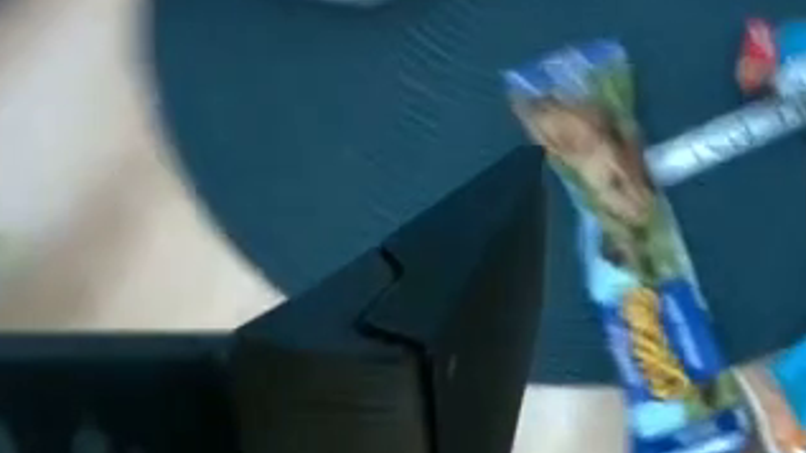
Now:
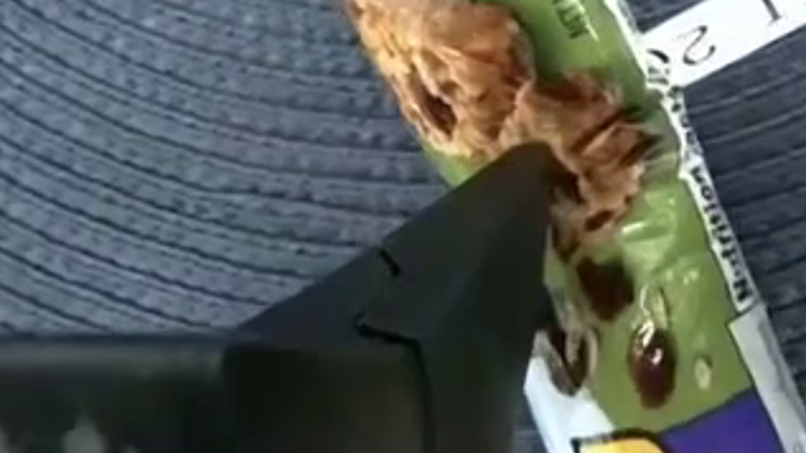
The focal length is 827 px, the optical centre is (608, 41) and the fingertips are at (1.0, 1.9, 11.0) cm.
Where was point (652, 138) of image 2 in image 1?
[652, 186]
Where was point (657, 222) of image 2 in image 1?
[647, 214]
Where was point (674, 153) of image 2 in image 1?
[661, 198]
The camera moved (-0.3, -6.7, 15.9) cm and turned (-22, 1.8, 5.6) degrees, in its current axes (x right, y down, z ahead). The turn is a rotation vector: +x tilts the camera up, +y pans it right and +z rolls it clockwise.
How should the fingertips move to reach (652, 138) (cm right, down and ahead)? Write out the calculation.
Match in image 1: (652, 186)
Lens distortion: small
Without the rotation = (652, 186) rotated by (22, -1.8, -5.6) degrees = (624, -139)
Parallax in y = -139 - 138 = -277 px
Pixels from centre = -139 - 41 = -180 px
Depth = (focal length · move down - pixels from centre · move ahead) / parallax = (827 · (-6.7) - (-180) · 15.9) / (-277) = (-5540.9 - (-2862)) / (-277) = -2678.9 / (-277) = 9.7 cm
Right of the camera = (x - centre x) · depth / focal length = (652 - 608) · 9.7 / 827 = 0.5 cm
Down from the camera = (y - centre y) · depth / focal length = (138 - 41) · 9.7 / 827 = 1.1 cm
From the fingertips = (right, down, depth) - fingertips = (0.5, 1.1, 9.7) - (1.0, 1.9, 11.0) = (-0.5, -0.8, -1.3) cm
Would the fingertips close on that exact spot? maybe
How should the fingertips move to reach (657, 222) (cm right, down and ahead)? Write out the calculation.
Match in image 1: (647, 214)
Lens distortion: small
Without the rotation = (647, 214) rotated by (22, -1.8, -5.6) degrees = (622, -110)
Parallax in y = -110 - 222 = -332 px
Pixels from centre = -110 - 41 = -151 px
Depth = (focal length · move down - pixels from centre · move ahead) / parallax = (827 · (-6.7) - (-151) · 15.9) / (-332) = (-5540.9 - (-2400.9)) / (-332) = -3140 / (-332) = 9.5 cm
Right of the camera = (x - centre x) · depth / focal length = (657 - 608) · 9.5 / 827 = 0.6 cm
Down from the camera = (y - centre y) · depth / focal length = (222 - 41) · 9.5 / 827 = 2.1 cm
From the fingertips = (right, down, depth) - fingertips = (0.6, 2.1, 9.5) - (1.0, 1.9, 11.0) = (-0.4, 0.2, -1.5) cm
Would the fingertips close on that exact spot? yes
